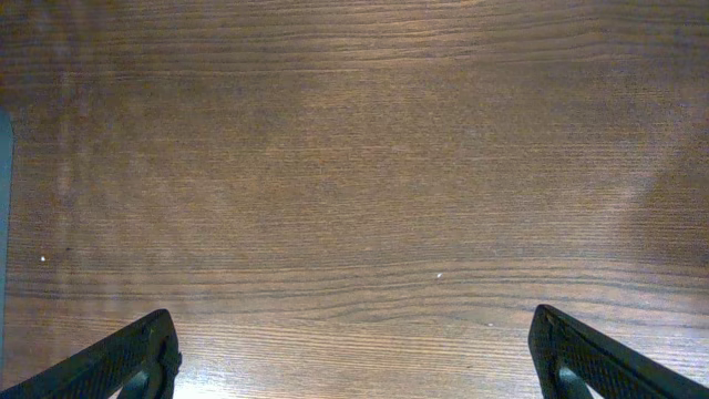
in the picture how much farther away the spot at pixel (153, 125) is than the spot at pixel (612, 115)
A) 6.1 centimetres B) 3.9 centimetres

B) 3.9 centimetres

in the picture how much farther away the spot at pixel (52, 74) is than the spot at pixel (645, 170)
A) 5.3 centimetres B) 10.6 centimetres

A) 5.3 centimetres

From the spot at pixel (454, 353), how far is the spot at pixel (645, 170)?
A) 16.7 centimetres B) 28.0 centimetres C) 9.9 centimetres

A) 16.7 centimetres

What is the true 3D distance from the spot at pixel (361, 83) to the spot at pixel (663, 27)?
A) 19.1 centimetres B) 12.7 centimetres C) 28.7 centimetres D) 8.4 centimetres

A) 19.1 centimetres

